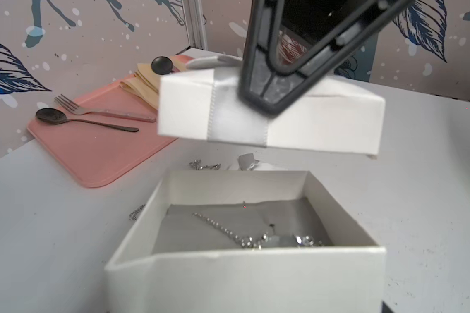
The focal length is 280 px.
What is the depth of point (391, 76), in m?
0.655
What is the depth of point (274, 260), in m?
0.070
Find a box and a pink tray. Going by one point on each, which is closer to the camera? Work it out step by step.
Box: pixel (242, 311), depth ≈ 7.0 cm
Pink tray: pixel (98, 153), depth ≈ 46.1 cm
Compare the depths: 7.0 < 46.1
Closer: box
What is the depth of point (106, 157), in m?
0.453
